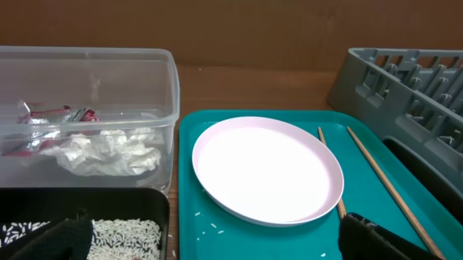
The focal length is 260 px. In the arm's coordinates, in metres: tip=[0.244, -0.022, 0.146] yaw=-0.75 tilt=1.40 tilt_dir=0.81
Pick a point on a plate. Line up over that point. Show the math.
Plate: at (268, 170)
Spot straight below the gripper: below the image
Offset right in the image ≈ 0.080 m
Offset up in the image ≈ 0.184 m
Image right, in the arm's axes = (cos(yaw), sin(yaw)) = (cos(-0.75), sin(-0.75)) = (0.732, -0.682)
Image up, in the arm's axes = (-sin(yaw), cos(yaw)) = (0.682, 0.732)
Move = offset right · image right + offset up · image up = 0.080 · (0.732, -0.682) + 0.184 · (0.682, 0.732) = (0.184, 0.080) m
Target = tip + move = (0.244, -0.022) + (0.184, 0.080) = (0.428, 0.058) m
Distance to move = √(0.184² + 0.080²) = 0.201 m
Lined up to begin with (within 0.02 m)? 0.201 ≥ 0.02, so no
